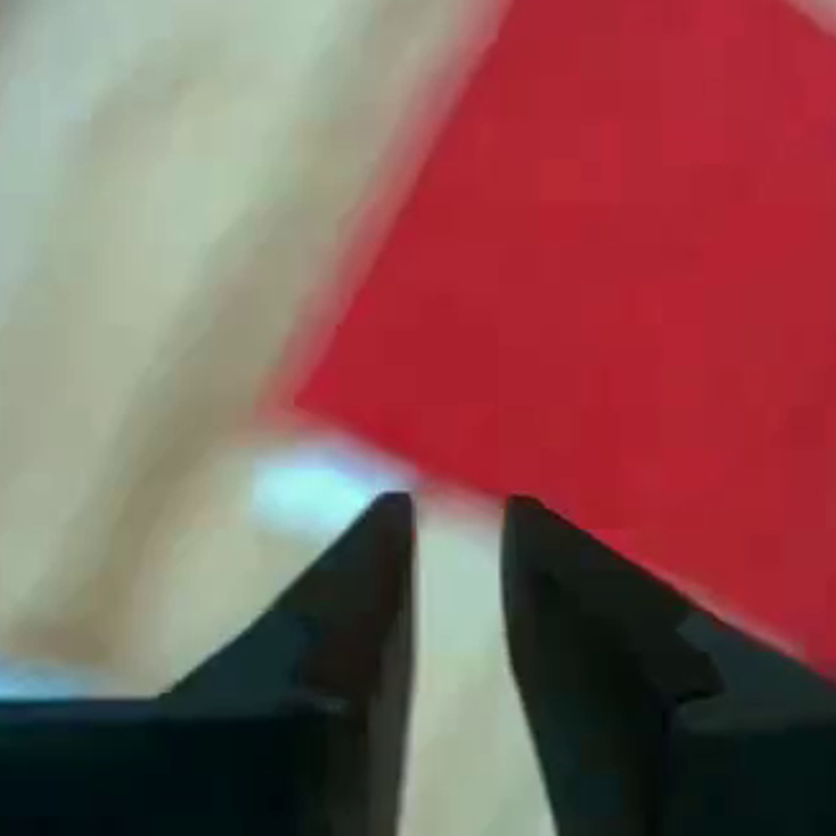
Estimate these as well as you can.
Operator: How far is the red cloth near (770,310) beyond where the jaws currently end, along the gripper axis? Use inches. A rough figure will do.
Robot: 7 in.
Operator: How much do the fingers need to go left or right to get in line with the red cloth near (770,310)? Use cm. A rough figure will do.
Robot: 12 cm to the right.
